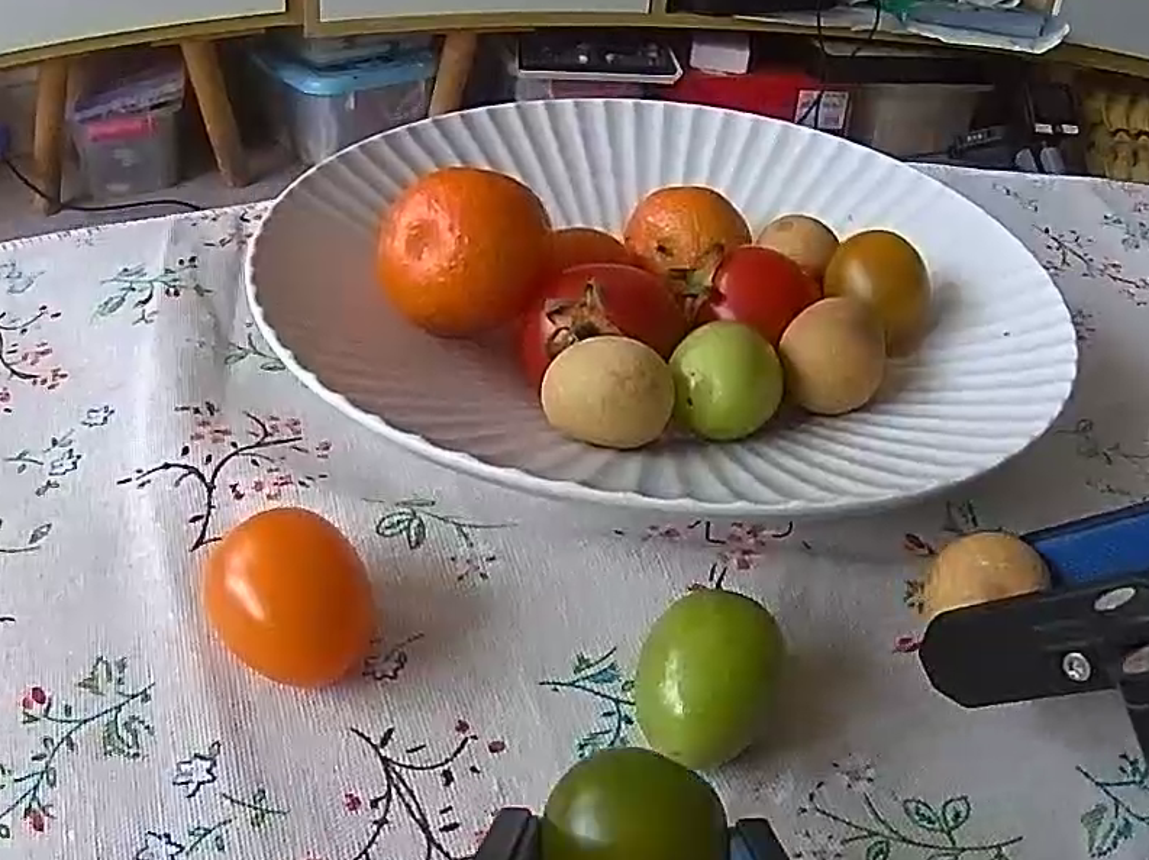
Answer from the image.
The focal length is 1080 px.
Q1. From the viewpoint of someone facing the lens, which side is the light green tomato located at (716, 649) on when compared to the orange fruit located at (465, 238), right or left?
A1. left

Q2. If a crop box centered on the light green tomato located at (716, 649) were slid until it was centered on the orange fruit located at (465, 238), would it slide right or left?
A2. left

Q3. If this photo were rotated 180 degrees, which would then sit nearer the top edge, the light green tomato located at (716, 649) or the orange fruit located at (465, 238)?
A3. the light green tomato

